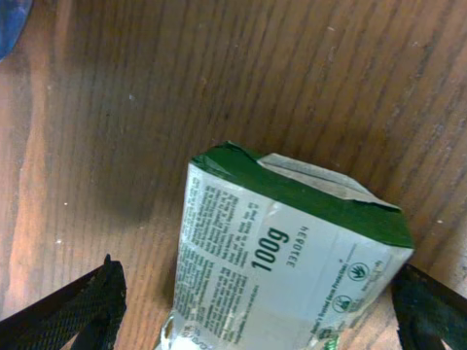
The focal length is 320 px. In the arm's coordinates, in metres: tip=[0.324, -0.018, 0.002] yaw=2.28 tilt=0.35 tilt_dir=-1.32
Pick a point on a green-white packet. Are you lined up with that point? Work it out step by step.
Green-white packet: pixel (297, 244)
Going straight down, the gripper lands at: (258, 289)
Offset right in the picture ≈ 0.014 m
Offset up in the picture ≈ 0.025 m
Picture right, in the arm's axes = (cos(yaw), sin(yaw)) = (cos(2.28), sin(2.28)) = (-0.651, 0.759)
Picture up, in the arm's axes = (-sin(yaw), cos(yaw)) = (-0.759, -0.651)
Move = offset right × picture right + offset up × picture up = 0.014 × (-0.651, 0.759) + 0.025 × (-0.759, -0.651) = (-0.028, -0.006) m
Goal = tip + move = (0.324, -0.018) + (-0.028, -0.006) = (0.296, -0.024) m
Distance to move = √((-0.028)² + (-0.006)²) = 0.029 m
Lined up (within 0.02 m)? 0.029 ≥ 0.02, so no
